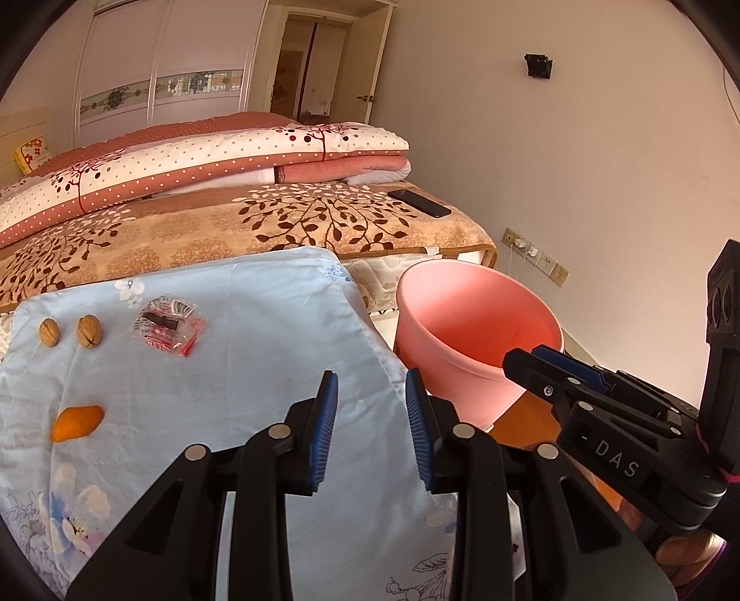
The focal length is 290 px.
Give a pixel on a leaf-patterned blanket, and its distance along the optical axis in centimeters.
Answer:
(278, 222), 46.2 centimeters

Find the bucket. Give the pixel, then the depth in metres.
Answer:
(472,333), 0.450 metres

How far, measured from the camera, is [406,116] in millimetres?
1877

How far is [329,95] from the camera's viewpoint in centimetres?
280.5

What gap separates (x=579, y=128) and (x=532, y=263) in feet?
2.453

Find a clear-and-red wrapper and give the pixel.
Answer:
[169,325]

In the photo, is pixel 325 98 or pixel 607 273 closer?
pixel 607 273

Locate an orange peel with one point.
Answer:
(77,423)

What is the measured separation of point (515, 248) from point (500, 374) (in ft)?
4.336

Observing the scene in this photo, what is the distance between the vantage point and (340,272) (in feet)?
1.261

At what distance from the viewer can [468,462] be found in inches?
2.57

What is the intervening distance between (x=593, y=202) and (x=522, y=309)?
1037 millimetres

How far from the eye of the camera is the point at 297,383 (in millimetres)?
240

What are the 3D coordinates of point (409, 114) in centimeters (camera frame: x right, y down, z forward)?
(29.4, -148.1, 184.3)

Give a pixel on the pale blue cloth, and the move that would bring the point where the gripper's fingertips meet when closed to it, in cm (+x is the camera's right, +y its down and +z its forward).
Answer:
(222, 393), offset (-12.8, 4.2, 8.3)

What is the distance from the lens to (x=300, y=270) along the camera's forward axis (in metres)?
0.355

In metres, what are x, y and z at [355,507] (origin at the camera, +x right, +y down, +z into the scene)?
(-0.011, 0.138, 0.159)

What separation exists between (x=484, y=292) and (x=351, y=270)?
9.81 inches

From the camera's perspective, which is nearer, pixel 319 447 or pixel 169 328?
pixel 319 447

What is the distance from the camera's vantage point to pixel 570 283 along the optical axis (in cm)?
109.7

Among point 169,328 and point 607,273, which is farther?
point 607,273

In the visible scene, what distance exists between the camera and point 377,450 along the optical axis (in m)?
0.198
